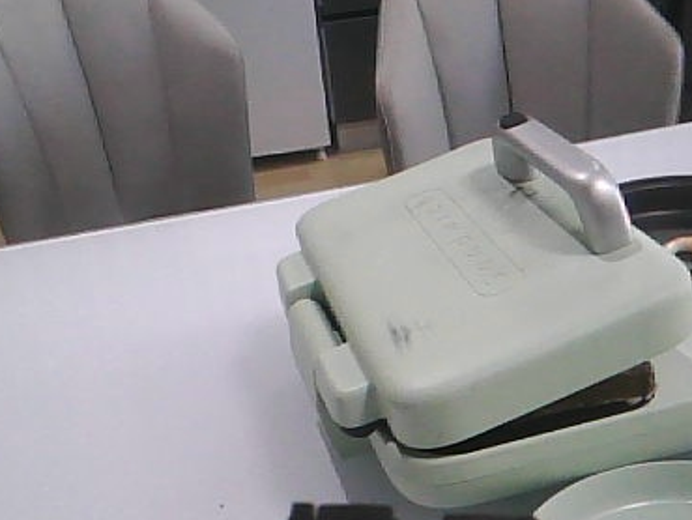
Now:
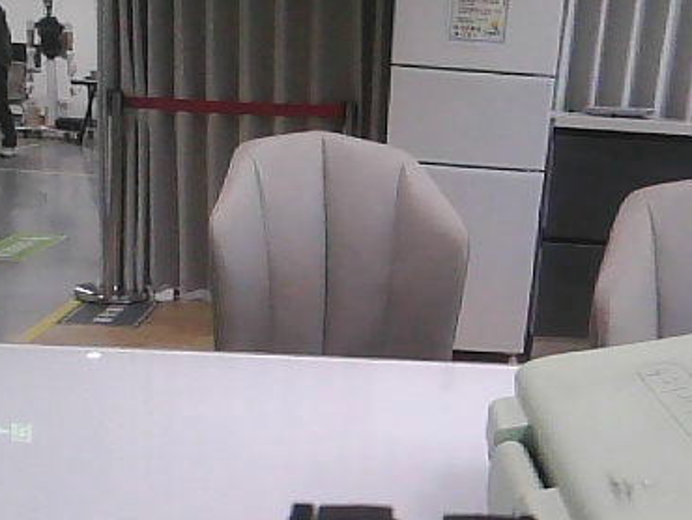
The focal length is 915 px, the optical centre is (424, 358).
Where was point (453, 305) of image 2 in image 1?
[241, 122]
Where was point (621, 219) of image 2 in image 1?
[387, 3]
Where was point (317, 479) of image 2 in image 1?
[131, 367]
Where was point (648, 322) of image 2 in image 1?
[433, 106]
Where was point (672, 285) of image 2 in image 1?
[449, 63]
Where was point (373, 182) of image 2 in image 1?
[119, 4]
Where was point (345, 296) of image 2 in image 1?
[124, 136]
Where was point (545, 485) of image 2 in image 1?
[339, 339]
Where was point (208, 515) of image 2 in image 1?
[31, 432]
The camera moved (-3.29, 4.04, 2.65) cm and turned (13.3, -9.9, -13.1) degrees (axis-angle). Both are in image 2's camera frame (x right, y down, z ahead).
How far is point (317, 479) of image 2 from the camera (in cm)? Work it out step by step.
In image 1: (131, 367)
Lens distortion: small
Without the rotation = (131, 367) rotated by (-13.3, 9.9, 13.1) degrees = (274, 529)
Shift in y = 529 - 479 = 50 px
Pixels from centre = 529 - 358 = 171 px
Depth = (focal length × move down - pixels from centre × move ahead) / shift = (915 × 4.04 - 171 × 2.65) / 50 = (3696.6 - 453.15) / 50 = 3243.45 / 50 = 64.9 cm
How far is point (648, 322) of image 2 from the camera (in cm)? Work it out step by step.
In image 1: (433, 106)
Lens distortion: small
Without the rotation = (433, 106) rotated by (-13.3, 9.9, 13.1) degrees = (622, 347)
Shift in x = 622 - 648 = -26 px
Pixels from centre = 622 - 424 = 198 px
Depth = (focal length × move right - pixels from centre × move ahead) / shift = (915 × (-3.29) - 198 × 2.65) / (-26) = (-3010.35 - 524.7) / (-26) = -3535.05 / (-26) = 136.0 cm
